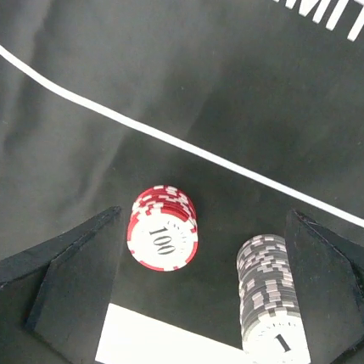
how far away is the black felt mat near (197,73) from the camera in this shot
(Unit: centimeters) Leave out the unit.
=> 18.7
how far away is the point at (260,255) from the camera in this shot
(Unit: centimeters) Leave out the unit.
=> 20.1
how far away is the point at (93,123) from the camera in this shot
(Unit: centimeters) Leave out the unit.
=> 20.3
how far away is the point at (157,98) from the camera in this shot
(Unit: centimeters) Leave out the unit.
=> 19.4
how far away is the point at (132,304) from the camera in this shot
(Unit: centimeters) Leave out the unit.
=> 24.7
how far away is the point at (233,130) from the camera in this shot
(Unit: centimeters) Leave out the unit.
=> 19.6
